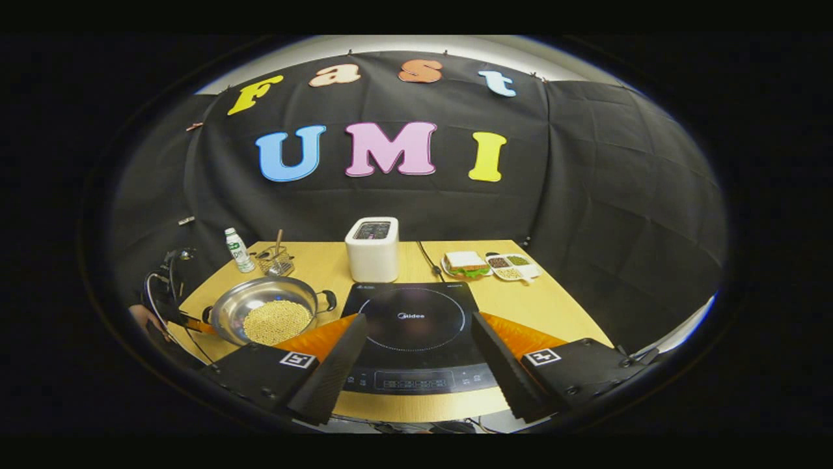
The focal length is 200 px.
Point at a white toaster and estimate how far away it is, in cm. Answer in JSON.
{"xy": [371, 238], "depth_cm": 46.9}
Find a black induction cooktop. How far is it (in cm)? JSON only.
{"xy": [420, 359], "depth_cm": 26.1}
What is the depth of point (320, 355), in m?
0.077
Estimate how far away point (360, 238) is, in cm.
46.6
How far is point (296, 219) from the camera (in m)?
0.776
